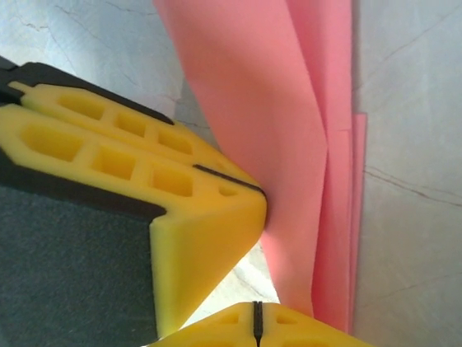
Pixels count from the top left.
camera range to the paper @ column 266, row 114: 85 mm
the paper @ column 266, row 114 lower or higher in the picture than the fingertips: higher
